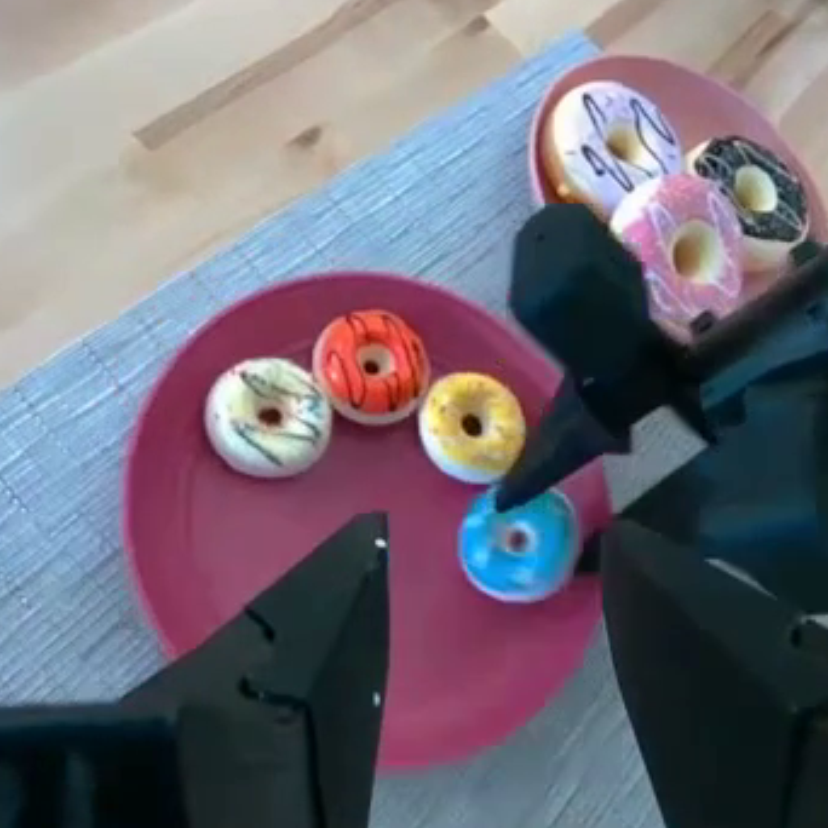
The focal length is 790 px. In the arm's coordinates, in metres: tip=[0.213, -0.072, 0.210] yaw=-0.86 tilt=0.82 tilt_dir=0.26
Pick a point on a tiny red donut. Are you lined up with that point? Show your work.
Tiny red donut: pixel (371, 357)
Where the gripper would land if lowered straight down: (212, 657)
Offset right in the picture ≈ 0.054 m
Offset up in the picture ≈ 0.130 m
Picture right, in the arm's axes = (cos(yaw), sin(yaw)) = (cos(-0.86), sin(-0.86)) = (0.652, -0.758)
Picture up, in the arm's axes = (-sin(yaw), cos(yaw)) = (0.758, 0.652)
Move = offset right × picture right + offset up × picture up = 0.054 × (0.652, -0.758) + 0.130 × (0.758, 0.652) = (0.134, 0.044) m
Target = tip + move = (0.213, -0.072) + (0.134, 0.044) = (0.347, -0.028) m
Distance to move = √(0.134² + 0.044²) = 0.141 m
Lined up (within 0.02 m)? 0.141 ≥ 0.02, so no
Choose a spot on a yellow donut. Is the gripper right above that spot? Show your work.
Yellow donut: pixel (468, 417)
Where the gripper would land if lowered straight down: (212, 657)
Offset right in the picture ≈ 0.103 m
Offset up in the picture ≈ 0.108 m
Picture right, in the arm's axes = (cos(yaw), sin(yaw)) = (cos(-0.86), sin(-0.86)) = (0.652, -0.758)
Picture up, in the arm's axes = (-sin(yaw), cos(yaw)) = (0.758, 0.652)
Move = offset right × picture right + offset up × picture up = 0.103 × (0.652, -0.758) + 0.108 × (0.758, 0.652) = (0.149, -0.008) m
Target = tip + move = (0.213, -0.072) + (0.149, -0.008) = (0.362, -0.080) m
Distance to move = √(0.149² + (-0.008)²) = 0.149 m
Lined up (within 0.02 m)? 0.149 ≥ 0.02, so no
